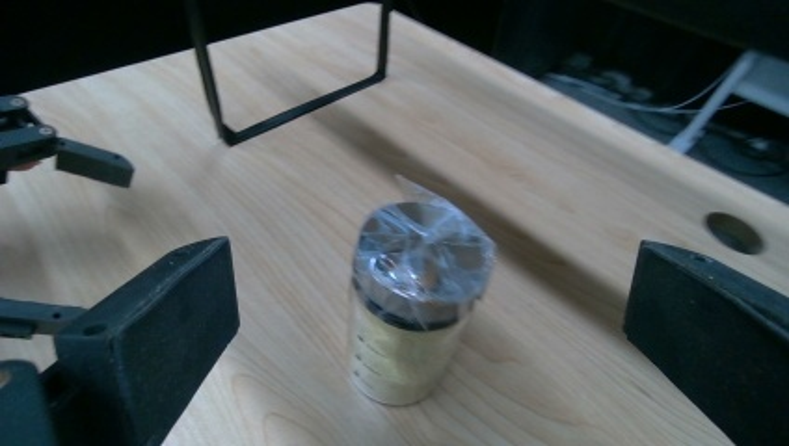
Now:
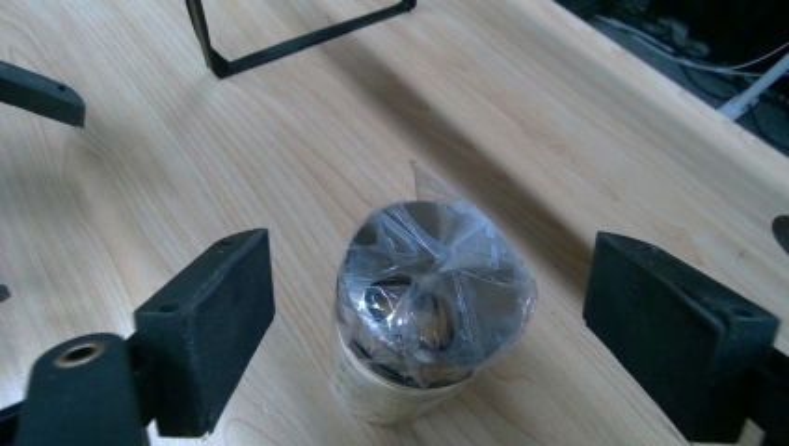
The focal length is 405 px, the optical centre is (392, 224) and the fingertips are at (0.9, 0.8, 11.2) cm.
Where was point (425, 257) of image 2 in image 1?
[414, 235]
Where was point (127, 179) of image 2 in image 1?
[159, 231]
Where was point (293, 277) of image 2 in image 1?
[307, 296]
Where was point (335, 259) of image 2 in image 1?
[342, 277]
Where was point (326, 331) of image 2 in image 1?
[341, 335]
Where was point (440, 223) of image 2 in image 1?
[423, 215]
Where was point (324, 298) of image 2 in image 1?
[336, 310]
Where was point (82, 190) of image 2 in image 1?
[123, 242]
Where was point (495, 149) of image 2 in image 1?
[466, 182]
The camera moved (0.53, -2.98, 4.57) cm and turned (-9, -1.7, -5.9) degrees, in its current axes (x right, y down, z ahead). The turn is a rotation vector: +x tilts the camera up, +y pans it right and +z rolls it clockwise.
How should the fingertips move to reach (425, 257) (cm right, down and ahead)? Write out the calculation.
Match in image 1: (414, 235)
Lens distortion: small
With the camera's turn undone = (414, 235) rotated by (9, 1.7, 5.9) degrees = (428, 174)
Parallax in y = 174 − 257 = -83 px
Pixels from centre = 174 − 224 = -50 px
Depth = (focal length × move down − pixels from centre × move ahead) / parallax = (405 × (-2.98) − (-50) × 4.57) / (-83) = (-1206.9 − (-228.5)) / (-83) = -978.4 / (-83) = 11.8 cm
Right of the camera = (x − centre x) × depth / focal length = (425 − 392) × 11.8 / 405 = 1.0 cm
Down from the camera = (y − centre y) × depth / focal length = (257 − 224) × 11.8 / 405 = 1.0 cm
Offset = (right, down, depth) − fingertips = (1.0, 1.0, 11.8) − (0.9, 0.8, 11.2) = (0.1, 0.2, 0.6) cm
Between the fingers? maybe
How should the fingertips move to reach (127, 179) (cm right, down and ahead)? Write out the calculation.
Match in image 1: (159, 231)
Lens distortion: small
With the camera's turn undone = (159, 231) rotated by (9, 1.7, 5.9) degrees = (175, 144)
Parallax in x = 175 − 127 = 48 px
Pixels from centre = 175 − 392 = -217 px
Depth = (focal length × move right − pixels from centre × move ahead) / parallax = (405 × 0.53 − (-217) × 4.57) / 48 = (214.65 − (-991.69)) / 48 = 1206.34 / 48 = 25.1 cm
Right of the camera ≈ -16.6 cm
Down from the camera ≈ -2.8 cm
Offset = (right, down, depth) − fingertips = (-16.6, -2.8, 25.1) − (0.9, 0.8, 11.2) = (-17.5, -3.6, 13.9) cm
Between the fingers? no
